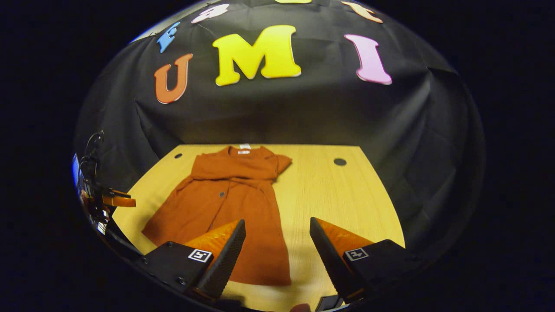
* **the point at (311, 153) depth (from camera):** 0.59 m
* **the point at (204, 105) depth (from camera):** 0.55 m
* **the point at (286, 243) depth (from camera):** 0.26 m
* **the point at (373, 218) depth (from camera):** 0.28 m
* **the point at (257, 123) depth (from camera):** 0.61 m
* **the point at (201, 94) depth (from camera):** 0.52 m
